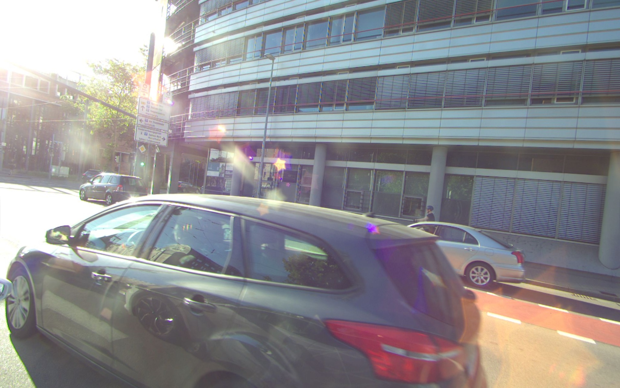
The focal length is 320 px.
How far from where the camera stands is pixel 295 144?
59.0ft

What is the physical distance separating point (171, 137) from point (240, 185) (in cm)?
1080

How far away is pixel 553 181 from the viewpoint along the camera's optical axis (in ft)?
40.4

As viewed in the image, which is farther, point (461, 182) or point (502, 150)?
point (461, 182)

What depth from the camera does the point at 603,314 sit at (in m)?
7.04

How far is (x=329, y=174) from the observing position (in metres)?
17.6

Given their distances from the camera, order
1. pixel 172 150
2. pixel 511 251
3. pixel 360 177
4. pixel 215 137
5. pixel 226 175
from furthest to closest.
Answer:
1. pixel 172 150
2. pixel 226 175
3. pixel 215 137
4. pixel 360 177
5. pixel 511 251

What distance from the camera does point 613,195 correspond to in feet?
36.3

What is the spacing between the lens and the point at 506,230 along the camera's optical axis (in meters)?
13.1

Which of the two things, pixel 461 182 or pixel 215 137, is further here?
pixel 215 137

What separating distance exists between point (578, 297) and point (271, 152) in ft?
51.3

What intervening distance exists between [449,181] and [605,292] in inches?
262

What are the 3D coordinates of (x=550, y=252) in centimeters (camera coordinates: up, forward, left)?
(-180, 1192, -895)

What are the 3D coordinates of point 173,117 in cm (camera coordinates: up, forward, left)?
(619, 2417, 1045)

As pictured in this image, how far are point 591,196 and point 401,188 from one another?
22.8 feet

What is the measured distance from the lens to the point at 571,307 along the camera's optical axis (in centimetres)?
729

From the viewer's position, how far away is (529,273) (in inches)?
297

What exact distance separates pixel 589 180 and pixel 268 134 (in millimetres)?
14442

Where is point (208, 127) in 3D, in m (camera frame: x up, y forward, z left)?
(4.79, 21.09, 6.84)

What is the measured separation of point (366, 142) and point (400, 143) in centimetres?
162

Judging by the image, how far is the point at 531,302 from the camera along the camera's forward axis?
7.14 m

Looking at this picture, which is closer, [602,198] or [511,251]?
[511,251]

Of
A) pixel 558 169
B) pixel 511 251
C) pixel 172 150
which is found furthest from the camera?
pixel 172 150
